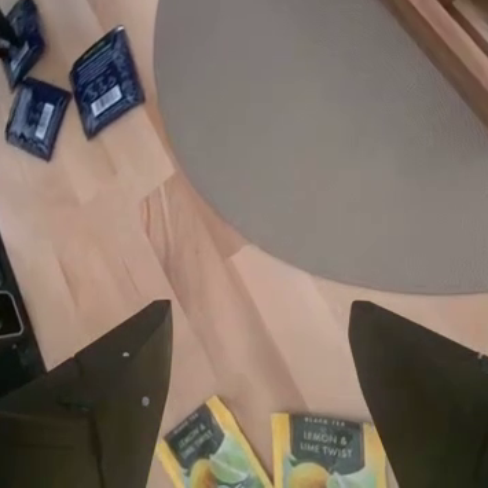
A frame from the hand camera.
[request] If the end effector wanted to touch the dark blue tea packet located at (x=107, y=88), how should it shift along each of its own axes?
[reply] 10.6 cm to the left, then 4.7 cm up, then 28.9 cm forward
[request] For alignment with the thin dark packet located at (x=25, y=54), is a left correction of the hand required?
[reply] yes
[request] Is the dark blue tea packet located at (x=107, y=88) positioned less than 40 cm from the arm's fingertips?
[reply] yes
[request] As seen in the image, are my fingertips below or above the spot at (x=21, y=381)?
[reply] above
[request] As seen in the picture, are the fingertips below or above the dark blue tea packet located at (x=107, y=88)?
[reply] below
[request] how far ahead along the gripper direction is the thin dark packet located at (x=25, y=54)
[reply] approx. 35.8 cm
